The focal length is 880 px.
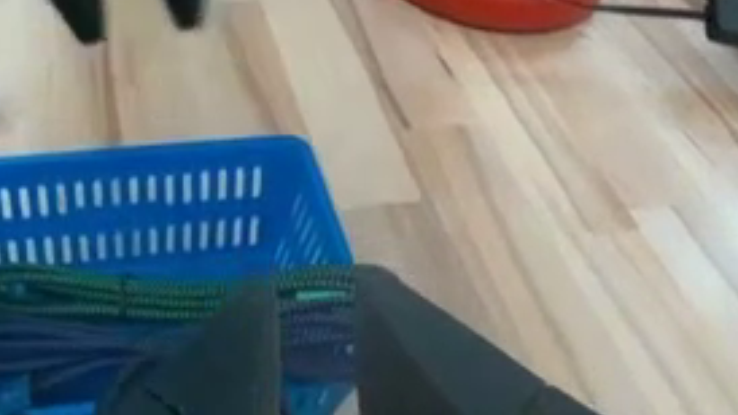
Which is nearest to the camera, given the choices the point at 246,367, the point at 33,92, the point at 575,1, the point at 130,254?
the point at 246,367

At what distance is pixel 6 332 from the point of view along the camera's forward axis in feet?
0.965

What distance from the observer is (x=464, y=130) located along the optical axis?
1.509ft

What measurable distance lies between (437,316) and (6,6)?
0.456m

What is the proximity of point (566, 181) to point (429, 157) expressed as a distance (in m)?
0.067

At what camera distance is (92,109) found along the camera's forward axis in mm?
425

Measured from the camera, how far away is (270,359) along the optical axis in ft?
0.263

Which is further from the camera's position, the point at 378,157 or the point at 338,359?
the point at 378,157

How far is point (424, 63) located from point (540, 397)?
0.434 meters

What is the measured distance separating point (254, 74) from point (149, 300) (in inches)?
7.76

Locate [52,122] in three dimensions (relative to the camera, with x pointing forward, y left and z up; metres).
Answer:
(0.414, 0.157, 0.042)

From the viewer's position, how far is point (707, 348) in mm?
383

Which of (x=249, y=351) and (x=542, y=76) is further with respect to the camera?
(x=542, y=76)

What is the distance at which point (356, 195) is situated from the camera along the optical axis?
1.350 ft

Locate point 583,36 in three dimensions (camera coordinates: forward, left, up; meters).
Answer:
(0.541, -0.125, 0.103)

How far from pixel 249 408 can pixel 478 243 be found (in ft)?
1.110

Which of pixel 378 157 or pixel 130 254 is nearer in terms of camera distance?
pixel 130 254

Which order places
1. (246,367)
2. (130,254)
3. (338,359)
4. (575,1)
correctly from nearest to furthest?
(246,367)
(338,359)
(130,254)
(575,1)

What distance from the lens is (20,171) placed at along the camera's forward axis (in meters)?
0.316

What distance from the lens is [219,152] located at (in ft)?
1.111

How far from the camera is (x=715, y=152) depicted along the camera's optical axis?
479 mm

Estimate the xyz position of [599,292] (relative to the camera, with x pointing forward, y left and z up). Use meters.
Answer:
(0.395, -0.096, -0.036)

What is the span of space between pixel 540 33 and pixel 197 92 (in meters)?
0.215
